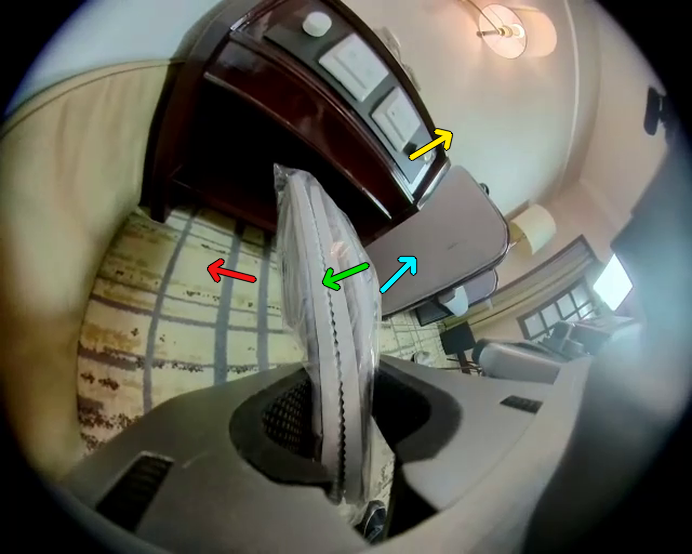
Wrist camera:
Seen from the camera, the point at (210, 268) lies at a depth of 29.7 centimetres.
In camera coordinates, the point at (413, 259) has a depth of 67.9 centimetres.
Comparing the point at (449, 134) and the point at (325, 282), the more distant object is the point at (449, 134).
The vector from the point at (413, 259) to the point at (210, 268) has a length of 70.7 centimetres.
